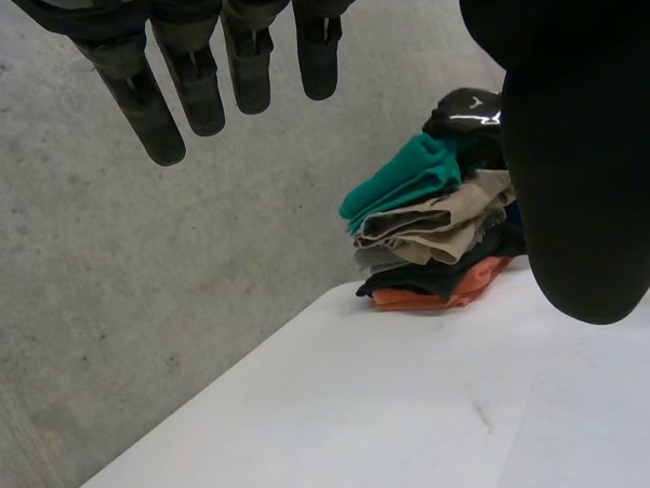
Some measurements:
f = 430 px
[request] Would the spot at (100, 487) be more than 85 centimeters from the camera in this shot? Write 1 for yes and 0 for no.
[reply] 0
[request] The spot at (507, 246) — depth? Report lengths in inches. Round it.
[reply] About 28 inches from the camera.
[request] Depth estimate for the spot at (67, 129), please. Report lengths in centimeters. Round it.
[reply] It's roughly 66 centimeters from the lens.
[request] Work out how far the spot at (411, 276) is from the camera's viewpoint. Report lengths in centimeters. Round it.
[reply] About 66 centimeters.
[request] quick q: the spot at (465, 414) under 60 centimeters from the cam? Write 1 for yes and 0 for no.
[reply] 1
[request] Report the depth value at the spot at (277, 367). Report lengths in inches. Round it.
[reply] Its depth is about 28 inches.
